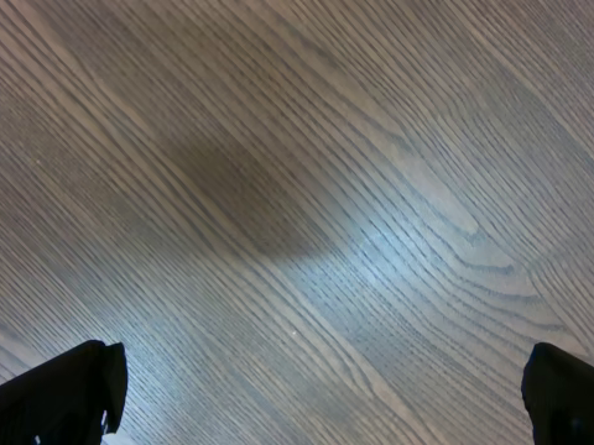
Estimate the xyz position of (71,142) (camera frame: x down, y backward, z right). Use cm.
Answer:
(-5.2, -26.3, -14.6)

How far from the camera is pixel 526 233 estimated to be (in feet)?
0.912

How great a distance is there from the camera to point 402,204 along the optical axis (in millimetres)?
274

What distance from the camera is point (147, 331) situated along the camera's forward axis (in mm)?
278

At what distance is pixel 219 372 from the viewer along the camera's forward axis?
28.2cm

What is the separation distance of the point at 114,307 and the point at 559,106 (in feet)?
1.099

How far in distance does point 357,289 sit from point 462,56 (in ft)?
0.569

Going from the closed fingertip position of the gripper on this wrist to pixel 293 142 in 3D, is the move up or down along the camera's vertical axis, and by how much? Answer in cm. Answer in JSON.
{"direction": "up", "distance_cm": 8.7}

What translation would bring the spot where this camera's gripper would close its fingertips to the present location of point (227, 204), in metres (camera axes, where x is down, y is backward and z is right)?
(-0.046, -0.175, -0.049)

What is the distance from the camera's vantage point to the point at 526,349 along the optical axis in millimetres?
287

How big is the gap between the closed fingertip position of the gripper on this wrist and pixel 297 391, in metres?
0.209

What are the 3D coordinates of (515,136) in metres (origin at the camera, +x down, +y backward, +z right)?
(-0.059, -0.271, 0.151)

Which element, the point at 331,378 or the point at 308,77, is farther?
the point at 331,378

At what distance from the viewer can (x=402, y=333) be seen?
28.3 centimetres

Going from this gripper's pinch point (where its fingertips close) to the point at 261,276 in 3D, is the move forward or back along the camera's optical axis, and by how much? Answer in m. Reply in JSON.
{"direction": "forward", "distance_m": 0.181}

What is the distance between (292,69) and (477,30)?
0.126 metres

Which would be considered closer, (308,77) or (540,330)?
(308,77)

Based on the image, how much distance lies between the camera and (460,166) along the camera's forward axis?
272mm

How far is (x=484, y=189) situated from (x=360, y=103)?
105 millimetres

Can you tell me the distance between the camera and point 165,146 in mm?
265

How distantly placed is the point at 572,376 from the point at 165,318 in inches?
9.90

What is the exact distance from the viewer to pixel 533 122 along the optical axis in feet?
0.886

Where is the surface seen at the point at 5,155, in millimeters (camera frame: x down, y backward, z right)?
(-43, -263, -188)

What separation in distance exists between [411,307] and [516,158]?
0.127m

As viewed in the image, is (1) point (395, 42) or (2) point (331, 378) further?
(2) point (331, 378)
